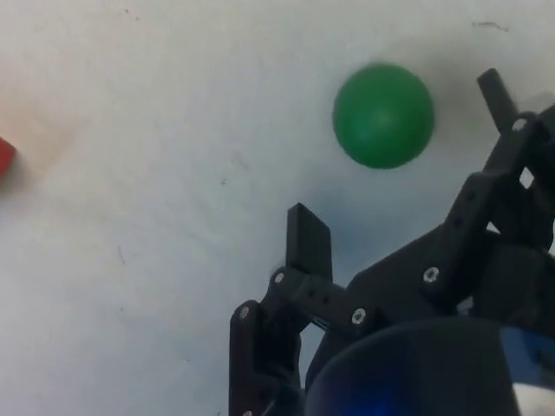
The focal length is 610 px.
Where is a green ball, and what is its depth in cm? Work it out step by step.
Position in the image: (383, 116)
Edges: (383, 63), (383, 168)
Size in the image = 168 - 63 = 105 px
Real size ≈ 4.4 cm
Depth = focal length × real size / size in the image = 610 × 4.4 / 105 = 25.6 cm
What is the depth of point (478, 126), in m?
0.29
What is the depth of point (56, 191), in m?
0.32
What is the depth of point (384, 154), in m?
0.26
